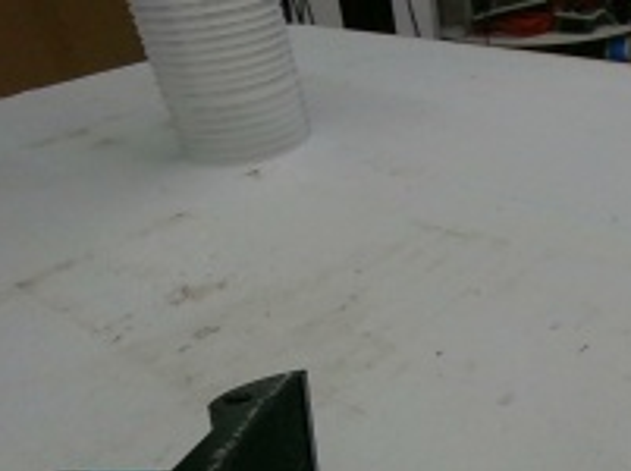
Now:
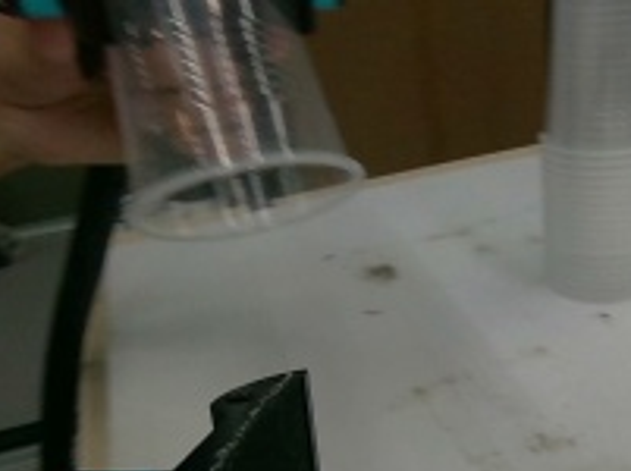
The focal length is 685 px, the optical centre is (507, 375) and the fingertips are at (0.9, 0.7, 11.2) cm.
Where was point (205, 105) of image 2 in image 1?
out of view
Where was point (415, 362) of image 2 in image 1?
[18, 258]
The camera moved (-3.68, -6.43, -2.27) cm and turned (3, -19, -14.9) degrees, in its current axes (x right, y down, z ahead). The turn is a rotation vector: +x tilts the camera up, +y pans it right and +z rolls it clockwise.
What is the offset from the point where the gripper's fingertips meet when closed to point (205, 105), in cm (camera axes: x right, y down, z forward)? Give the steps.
In image 1: out of view, so can't triangulate
Depth by eye ≈ 18.3 cm
Right of the camera = (x - centre x) · depth / focal length = (205 - 507) · 18.3 / 685 = -8.1 cm
Down from the camera = (y - centre y) · depth / focal length = (105 - 375) · 18.3 / 685 = -7.2 cm
From the fingertips = (right, down, depth) - fingertips = (-8.1, -7.2, 18.3) - (0.9, 0.7, 11.2) = (-9.0, -7.9, 7.1) cm
Would the fingertips close on that exact spot? no
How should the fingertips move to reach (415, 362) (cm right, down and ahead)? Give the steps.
In image 1: (18, 258)
Lens distortion: small
With the camera's turn undone = (18, 258) rotated by (-3, 19, 14.9) degrees = (338, 232)
Shift in y = 232 - 362 = -130 px
Pixels from centre = 232 - 375 = -143 px
Depth = (focal length · move down - pixels from centre · move ahead) / shift = (685 · (-6.43) - (-143) · (-2.27)) / (-130) = (-4404.55 - 324.61) / (-130) = -4729.16 / (-130) = 36.4 cm
Right of the camera = (x - centre x) · depth / focal length = (415 - 507) · 36.4 / 685 = -4.9 cm
Down from the camera = (y - centre y) · depth / focal length = (362 - 375) · 36.4 / 685 = -0.7 cm
From the fingertips = (right, down, depth) - fingertips = (-4.9, -0.7, 36.4) - (0.9, 0.7, 11.2) = (-5.8, -1.4, 25.2) cm
Would the fingertips close on that exact spot? no
